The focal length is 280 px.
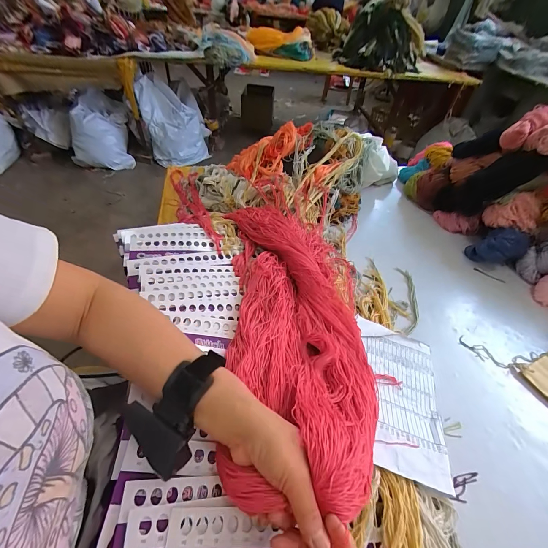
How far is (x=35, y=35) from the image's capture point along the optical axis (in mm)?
1803

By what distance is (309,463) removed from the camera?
9.15 inches

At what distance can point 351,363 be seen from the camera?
1.184 ft

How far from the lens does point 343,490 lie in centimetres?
22.8

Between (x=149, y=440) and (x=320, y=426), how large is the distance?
0.504 feet

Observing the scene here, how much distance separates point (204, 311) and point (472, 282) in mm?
575

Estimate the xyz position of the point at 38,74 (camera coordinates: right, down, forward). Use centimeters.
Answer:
(-144.1, -121.8, 173.0)

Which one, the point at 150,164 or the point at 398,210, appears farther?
the point at 150,164

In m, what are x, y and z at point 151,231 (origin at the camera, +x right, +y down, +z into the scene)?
(-0.231, -0.080, 0.535)

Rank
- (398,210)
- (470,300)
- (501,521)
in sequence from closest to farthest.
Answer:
(501,521), (470,300), (398,210)

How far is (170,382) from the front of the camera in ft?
0.843

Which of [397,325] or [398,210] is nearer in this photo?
[397,325]

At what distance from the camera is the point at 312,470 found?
231 mm

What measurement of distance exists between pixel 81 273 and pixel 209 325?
0.540 ft

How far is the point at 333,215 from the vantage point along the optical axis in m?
0.702

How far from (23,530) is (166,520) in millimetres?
124

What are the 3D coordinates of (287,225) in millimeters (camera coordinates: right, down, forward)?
(27, -98, 568)

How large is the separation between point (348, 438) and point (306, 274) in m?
0.252

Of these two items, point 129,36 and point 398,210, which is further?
point 129,36

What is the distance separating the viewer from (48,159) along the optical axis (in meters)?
2.221

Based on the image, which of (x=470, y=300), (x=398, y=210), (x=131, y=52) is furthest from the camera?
(x=131, y=52)

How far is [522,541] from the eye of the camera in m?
0.322

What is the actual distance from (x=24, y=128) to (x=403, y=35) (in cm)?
272.5
